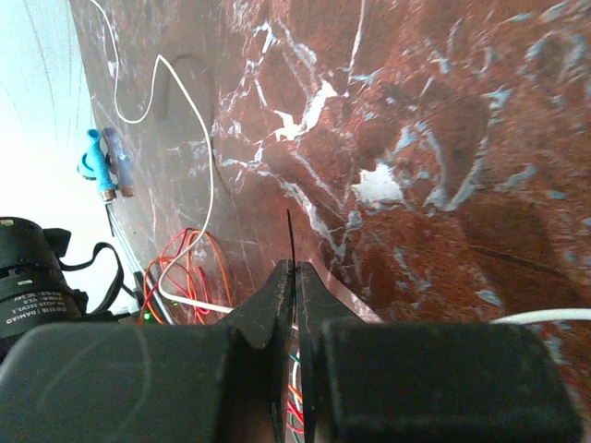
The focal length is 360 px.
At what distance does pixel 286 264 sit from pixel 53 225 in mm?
711

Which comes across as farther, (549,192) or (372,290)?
(372,290)

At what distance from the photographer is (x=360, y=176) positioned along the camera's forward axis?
123 millimetres

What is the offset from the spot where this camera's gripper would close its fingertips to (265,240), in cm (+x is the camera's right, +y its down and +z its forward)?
(-1.2, -0.9, 4.4)

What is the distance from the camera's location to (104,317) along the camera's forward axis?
235mm

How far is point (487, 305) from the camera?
0.317 ft

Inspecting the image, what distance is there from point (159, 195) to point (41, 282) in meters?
0.148

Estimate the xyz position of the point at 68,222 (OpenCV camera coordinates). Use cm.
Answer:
(-44.5, -0.3, 69.6)

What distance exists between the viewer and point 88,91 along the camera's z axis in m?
0.597

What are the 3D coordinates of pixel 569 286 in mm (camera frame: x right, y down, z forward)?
(60, 14, 79)

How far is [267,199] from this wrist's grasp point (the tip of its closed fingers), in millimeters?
44

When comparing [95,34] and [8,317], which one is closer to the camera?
[8,317]

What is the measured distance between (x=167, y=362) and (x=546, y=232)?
3.22 inches

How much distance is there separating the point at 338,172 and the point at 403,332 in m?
0.103

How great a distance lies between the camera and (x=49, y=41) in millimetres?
533

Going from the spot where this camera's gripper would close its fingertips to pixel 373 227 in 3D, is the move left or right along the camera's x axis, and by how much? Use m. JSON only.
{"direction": "right", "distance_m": 0.032}

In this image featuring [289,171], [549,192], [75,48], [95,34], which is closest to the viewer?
[549,192]

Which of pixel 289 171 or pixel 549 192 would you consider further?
pixel 289 171

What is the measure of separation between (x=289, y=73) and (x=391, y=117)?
5.3 cm

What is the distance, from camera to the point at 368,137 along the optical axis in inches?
4.55

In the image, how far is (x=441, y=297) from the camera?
10.8 cm

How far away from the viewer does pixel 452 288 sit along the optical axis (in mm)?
105

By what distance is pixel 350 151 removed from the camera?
124mm

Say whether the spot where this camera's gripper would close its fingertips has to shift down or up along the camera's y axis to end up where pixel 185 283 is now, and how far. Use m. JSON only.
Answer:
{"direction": "down", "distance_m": 0.040}

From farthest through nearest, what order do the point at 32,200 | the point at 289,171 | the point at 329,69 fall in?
the point at 32,200, the point at 289,171, the point at 329,69

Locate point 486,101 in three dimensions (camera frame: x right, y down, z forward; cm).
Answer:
(4.4, -2.8, 8.4)

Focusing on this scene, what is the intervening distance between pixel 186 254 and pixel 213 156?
0.126m
